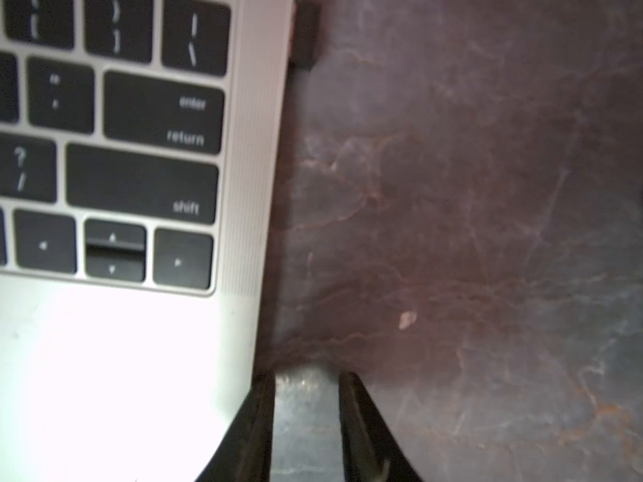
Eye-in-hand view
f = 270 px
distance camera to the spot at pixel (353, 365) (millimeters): 100
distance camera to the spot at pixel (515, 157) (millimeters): 93
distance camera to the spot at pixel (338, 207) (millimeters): 88
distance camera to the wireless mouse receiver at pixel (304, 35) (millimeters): 75
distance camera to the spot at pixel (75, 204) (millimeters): 68
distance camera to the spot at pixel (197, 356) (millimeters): 82
